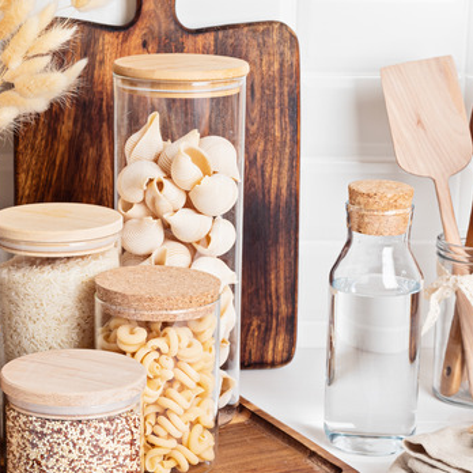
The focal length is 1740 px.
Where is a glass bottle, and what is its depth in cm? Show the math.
Pixel: (373, 324)
Edges: (370, 454), (381, 180)
Size in the image = √((381 - 370)² + (454 - 180)²) = 274 px
Actual size ≈ 20.1 cm
Distance = focal length · actual size / size in the image = 1740 · 20.1 / 274 = 127.6 cm
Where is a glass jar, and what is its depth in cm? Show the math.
Pixel: (184, 176)
Edges: (165, 56), (224, 420)
Size in the image = √((224 - 165)² + (420 - 56)²) = 369 px
Actual size ≈ 27.3 cm
Distance = focal length · actual size / size in the image = 1740 · 27.3 / 369 = 128.7 cm
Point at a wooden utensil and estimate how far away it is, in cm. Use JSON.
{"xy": [438, 159], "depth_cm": 141.7}
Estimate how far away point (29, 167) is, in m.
1.410
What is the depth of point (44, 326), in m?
1.219
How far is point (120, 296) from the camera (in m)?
1.180
